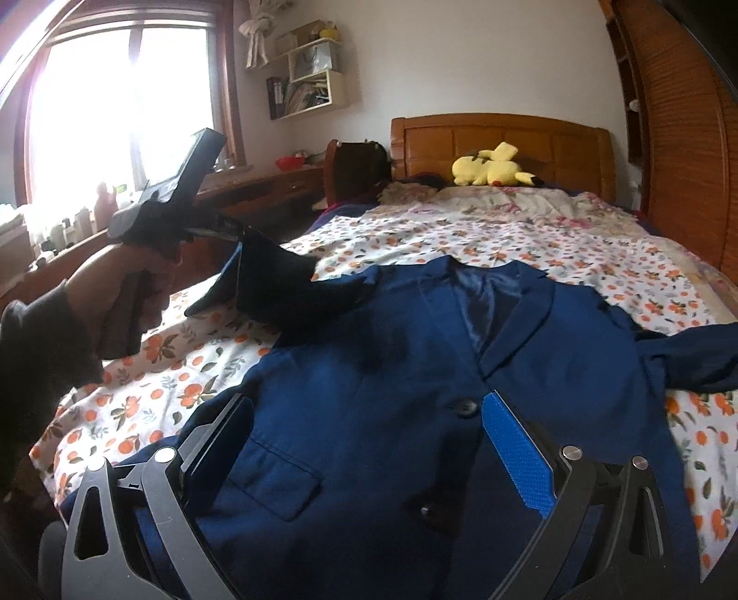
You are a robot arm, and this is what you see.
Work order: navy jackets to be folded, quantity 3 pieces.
Operator: Is the floral quilt near (507, 203) out past 2.4 metres from the camera?
Robot: No.
Operator: So how far is the navy blue suit jacket near (378, 369) from the yellow plush toy near (493, 168)? Reply in plain English.
Robot: The segment joining the navy blue suit jacket near (378, 369) and the yellow plush toy near (493, 168) has a length of 1.462 metres.
Operator: Work out how far the orange-print bedsheet near (507, 235) is from the wooden desk near (258, 184). Reply in plain English.
Robot: distance from the orange-print bedsheet near (507, 235) to the wooden desk near (258, 184) is roughly 1.266 metres
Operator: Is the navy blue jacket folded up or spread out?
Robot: The jacket is spread out.
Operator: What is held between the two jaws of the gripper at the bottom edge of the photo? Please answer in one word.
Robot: Nothing
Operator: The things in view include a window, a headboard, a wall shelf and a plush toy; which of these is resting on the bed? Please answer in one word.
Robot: Toy
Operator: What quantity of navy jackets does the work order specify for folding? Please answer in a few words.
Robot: 3 pieces
Operator: How far is the yellow plush toy near (493, 168) from me, looking through this camera? Reply in plain English.
Robot: From the viewpoint of this photo, the yellow plush toy near (493, 168) is 1.289 metres away.
